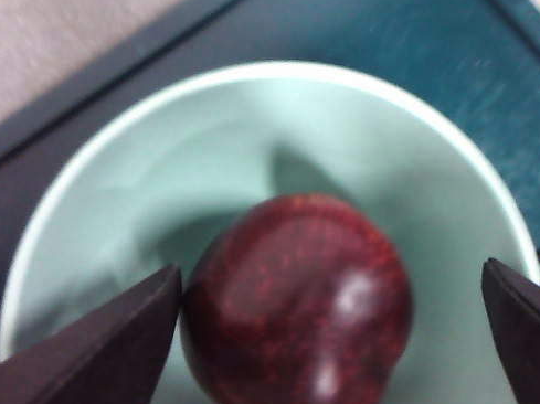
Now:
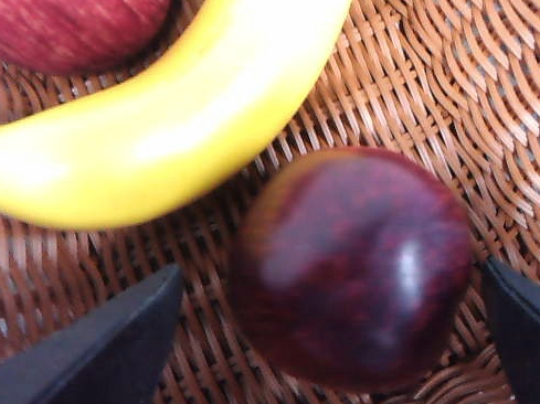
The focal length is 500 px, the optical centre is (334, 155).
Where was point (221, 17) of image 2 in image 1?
out of view
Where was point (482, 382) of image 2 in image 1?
out of view
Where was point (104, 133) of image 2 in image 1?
out of view
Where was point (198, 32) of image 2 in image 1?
out of view
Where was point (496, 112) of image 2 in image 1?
out of view
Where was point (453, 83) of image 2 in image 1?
out of view
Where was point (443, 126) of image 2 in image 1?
out of view
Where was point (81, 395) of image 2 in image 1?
on the gripper
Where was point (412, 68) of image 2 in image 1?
out of view
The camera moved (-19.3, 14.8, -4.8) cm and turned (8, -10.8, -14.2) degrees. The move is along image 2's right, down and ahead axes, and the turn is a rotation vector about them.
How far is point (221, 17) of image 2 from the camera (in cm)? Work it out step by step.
Same point in image 1: out of view, so can't triangulate
Estimated depth ≈ 14.5 cm
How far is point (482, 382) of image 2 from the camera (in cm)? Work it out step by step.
Same point in image 1: out of view, so can't triangulate
Estimated depth ≈ 14.5 cm
